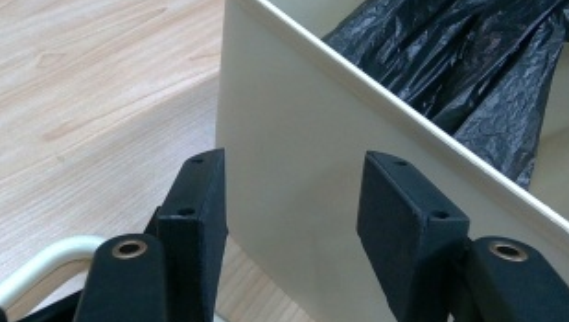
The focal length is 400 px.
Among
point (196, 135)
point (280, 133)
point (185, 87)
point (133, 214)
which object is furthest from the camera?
point (185, 87)

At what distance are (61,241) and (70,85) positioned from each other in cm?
11.3

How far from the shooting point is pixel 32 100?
0.243m

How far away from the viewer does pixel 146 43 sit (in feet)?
0.970

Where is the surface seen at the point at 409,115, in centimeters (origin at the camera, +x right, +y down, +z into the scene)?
(2.6, -1.0, 8.7)

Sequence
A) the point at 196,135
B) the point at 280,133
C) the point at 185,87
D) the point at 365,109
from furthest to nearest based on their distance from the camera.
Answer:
the point at 185,87
the point at 196,135
the point at 280,133
the point at 365,109

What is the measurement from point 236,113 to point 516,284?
0.353ft

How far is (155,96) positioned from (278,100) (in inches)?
6.89

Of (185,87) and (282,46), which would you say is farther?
(185,87)

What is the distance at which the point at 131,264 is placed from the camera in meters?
0.064

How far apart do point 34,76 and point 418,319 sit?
0.273 m

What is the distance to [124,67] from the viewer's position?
276 millimetres

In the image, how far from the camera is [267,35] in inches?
3.96

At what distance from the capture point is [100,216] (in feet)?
0.691

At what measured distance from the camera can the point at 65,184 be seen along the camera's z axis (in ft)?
0.708

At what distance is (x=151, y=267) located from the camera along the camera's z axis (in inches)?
2.51

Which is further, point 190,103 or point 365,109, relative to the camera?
point 190,103

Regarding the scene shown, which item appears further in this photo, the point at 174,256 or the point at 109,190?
the point at 109,190

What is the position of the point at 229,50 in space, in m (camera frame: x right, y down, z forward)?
(-0.019, -0.037, 0.134)

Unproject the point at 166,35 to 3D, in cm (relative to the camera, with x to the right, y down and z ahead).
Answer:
(-9.1, -9.7, 30.5)

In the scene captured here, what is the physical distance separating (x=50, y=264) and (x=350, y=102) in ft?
0.570

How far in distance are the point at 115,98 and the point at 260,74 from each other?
0.586 ft

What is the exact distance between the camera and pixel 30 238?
0.639 feet
